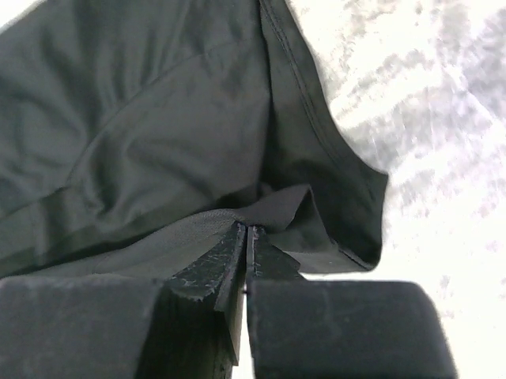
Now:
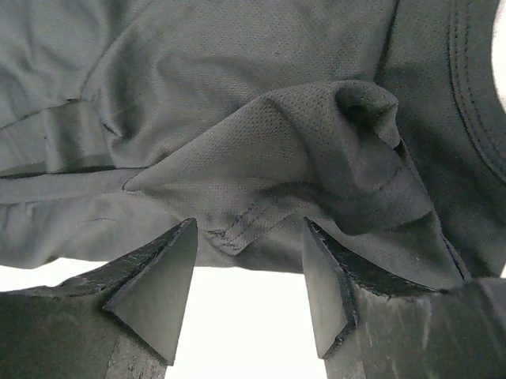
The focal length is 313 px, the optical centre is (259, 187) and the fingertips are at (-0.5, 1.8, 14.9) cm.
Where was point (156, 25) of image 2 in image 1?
[122, 127]
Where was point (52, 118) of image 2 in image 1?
[40, 208]
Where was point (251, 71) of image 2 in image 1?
[189, 147]
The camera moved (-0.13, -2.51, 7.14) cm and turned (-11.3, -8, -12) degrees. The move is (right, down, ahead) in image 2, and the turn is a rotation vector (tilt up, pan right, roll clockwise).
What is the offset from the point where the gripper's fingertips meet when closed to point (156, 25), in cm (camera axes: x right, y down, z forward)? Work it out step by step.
Same point in image 1: (122, 127)
Lens distortion: small
With the camera's turn undone = (122, 127) rotated by (11.3, 8, 12) degrees = (186, 41)
Disparity in x = 186 - 156 = 30 px
Pixels from centre = 186 - 259 = -73 px
Depth = (focal length * move right - pixels from centre * move ahead) / disparity = (313 * (-0.13) - (-73) * 7.14) / 30 = (-40.69 - (-521.22)) / 30 = 480.53 / 30 = 16.0 cm
Right of the camera ~ -5.4 cm
Down from the camera ~ -8.4 cm
From the fingertips = (right, down, depth) - fingertips = (-5.4, -8.4, 16.0) - (-0.5, 1.8, 14.9) = (-4.9, -10.2, 1.1) cm
Would closing now pinch that exact spot? no
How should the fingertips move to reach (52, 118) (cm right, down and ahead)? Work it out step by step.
Same point in image 1: (40, 208)
Lens distortion: small
With the camera's turn undone = (40, 208) rotated by (11.3, 8, 12) degrees = (103, 108)
Disparity in x = 103 - 52 = 51 px
Pixels from centre = 103 - 259 = -156 px
Depth = (focal length * move right - pixels from centre * move ahead) / disparity = (313 * (-0.13) - (-156) * 7.14) / 51 = (-40.69 - (-1113.84)) / 51 = 1073.15 / 51 = 21.0 cm
Right of the camera ~ -14.1 cm
Down from the camera ~ -4.7 cm
From the fingertips = (right, down, depth) - fingertips = (-14.1, -4.7, 21.0) - (-0.5, 1.8, 14.9) = (-13.6, -6.5, 6.1) cm
Would closing now pinch that exact spot? no
